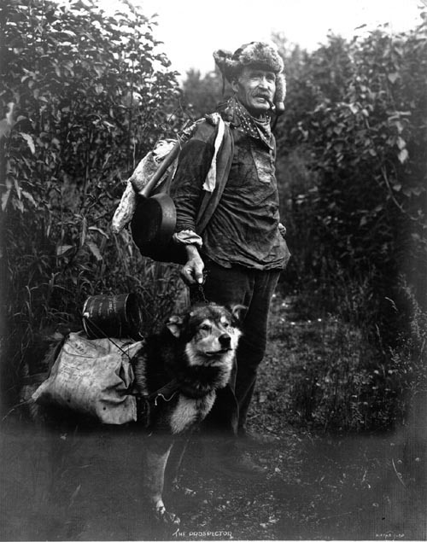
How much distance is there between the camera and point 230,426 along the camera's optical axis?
147 inches

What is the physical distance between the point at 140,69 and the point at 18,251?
6.44 ft

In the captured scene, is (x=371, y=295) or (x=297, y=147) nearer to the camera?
(x=371, y=295)

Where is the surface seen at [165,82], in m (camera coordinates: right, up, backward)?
(-0.42, 1.66, -5.12)

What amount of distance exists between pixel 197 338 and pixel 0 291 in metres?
1.64

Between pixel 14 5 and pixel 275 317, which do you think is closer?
pixel 14 5

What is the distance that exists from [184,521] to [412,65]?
16.2ft

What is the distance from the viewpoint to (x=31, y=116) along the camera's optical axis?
4.29m

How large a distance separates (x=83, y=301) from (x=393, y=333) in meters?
2.76

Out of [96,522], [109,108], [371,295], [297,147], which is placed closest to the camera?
[96,522]

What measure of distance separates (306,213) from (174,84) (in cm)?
294

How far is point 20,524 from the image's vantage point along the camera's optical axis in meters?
2.95

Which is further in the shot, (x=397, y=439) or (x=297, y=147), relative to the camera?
(x=297, y=147)

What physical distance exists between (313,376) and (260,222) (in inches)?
74.9

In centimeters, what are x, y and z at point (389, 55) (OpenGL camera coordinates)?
(184, 225, -607)

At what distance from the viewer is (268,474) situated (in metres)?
3.84

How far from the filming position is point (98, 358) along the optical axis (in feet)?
10.5

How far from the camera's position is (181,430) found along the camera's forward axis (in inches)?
125

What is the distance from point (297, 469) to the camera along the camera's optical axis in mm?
3879

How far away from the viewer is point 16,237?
4.24 m

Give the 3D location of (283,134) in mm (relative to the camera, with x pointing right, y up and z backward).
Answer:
(1176, 2308, -9820)

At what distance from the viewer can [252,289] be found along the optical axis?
11.5 feet

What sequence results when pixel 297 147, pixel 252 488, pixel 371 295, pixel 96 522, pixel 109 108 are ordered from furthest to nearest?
1. pixel 297 147
2. pixel 371 295
3. pixel 109 108
4. pixel 252 488
5. pixel 96 522
